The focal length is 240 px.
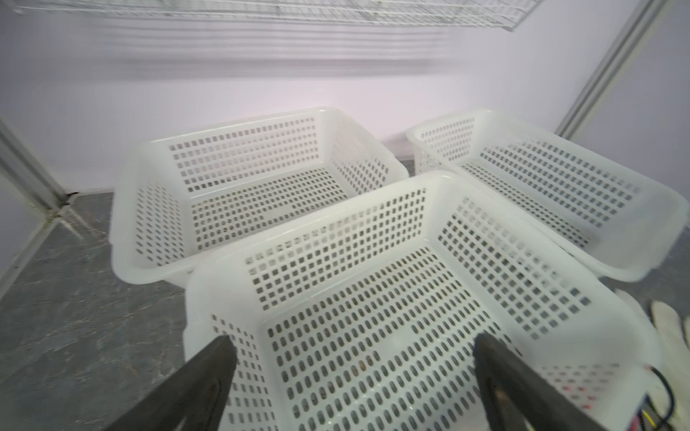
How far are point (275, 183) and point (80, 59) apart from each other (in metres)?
0.31

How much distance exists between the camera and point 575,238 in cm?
42.1

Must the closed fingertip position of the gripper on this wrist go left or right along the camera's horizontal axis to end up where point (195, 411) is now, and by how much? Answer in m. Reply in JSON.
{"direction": "left", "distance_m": 0.048}

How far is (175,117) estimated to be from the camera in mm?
421

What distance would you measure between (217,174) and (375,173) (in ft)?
0.92

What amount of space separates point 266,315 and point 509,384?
0.27 m

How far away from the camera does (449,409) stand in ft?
0.80

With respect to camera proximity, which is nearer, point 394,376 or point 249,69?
point 394,376

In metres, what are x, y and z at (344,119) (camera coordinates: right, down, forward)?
(-0.009, -0.162, 0.455)

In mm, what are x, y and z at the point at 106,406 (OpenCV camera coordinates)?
(-237, 177, 236)

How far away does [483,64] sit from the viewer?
20.32 inches

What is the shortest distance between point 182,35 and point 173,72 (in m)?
0.06

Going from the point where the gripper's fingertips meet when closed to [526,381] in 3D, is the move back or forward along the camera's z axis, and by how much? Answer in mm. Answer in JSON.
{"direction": "back", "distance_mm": 24}

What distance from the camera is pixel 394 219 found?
34.2cm

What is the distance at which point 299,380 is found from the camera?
25.1 cm

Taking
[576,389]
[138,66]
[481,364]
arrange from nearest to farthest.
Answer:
[481,364], [576,389], [138,66]

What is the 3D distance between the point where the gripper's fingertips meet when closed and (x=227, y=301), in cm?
18.3

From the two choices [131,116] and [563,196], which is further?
[563,196]

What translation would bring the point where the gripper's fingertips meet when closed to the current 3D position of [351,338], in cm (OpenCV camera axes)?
(0.3, 8.7, 18.9)

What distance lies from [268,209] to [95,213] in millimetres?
282

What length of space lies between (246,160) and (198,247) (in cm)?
16.7

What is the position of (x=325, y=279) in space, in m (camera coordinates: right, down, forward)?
(-0.031, 0.082, 0.316)

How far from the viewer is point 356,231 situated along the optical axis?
31.1 centimetres

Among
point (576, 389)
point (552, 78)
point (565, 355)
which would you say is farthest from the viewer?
point (552, 78)

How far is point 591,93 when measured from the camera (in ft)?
2.02

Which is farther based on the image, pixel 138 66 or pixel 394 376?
pixel 138 66

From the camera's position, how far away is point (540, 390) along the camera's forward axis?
6.7 cm
